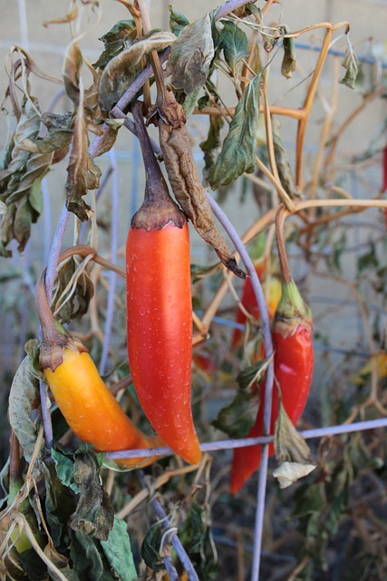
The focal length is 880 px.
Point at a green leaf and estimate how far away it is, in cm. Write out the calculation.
Position in the image: (239, 140)
Edge pixels: (225, 184), (259, 76)
Span in the image = √((259 − 225)² + (184 − 76)²) = 113 px
True span ≈ 4.3 cm
Depth = focal length × true span / span in the image = 880 × 4.3 / 113 = 33.5 cm
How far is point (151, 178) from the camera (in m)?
0.32
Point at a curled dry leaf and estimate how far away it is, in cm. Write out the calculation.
Position in the image: (188, 178)
Edge pixels: (167, 93), (243, 278)
Span in the image = √((243 − 167)² + (278 − 93)²) = 200 px
True span ≈ 7.0 cm
Depth = focal length × true span / span in the image = 880 × 7.0 / 200 = 30.8 cm
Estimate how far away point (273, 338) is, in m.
0.39
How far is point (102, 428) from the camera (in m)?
0.35
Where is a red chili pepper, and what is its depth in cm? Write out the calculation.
Position in the image: (161, 310)
Edge pixels: (137, 111), (175, 451)
Span in the image = √((175 − 137)² + (451 − 111)²) = 342 px
True span ≈ 12.9 cm
Depth = focal length × true span / span in the image = 880 × 12.9 / 342 = 33.2 cm
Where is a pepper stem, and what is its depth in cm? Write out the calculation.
Position in the image: (153, 186)
Edge pixels: (137, 102), (161, 228)
Span in the image = √((161 − 137)² + (228 − 102)²) = 128 px
True span ≈ 4.7 cm
Depth = focal length × true span / span in the image = 880 × 4.7 / 128 = 32.3 cm
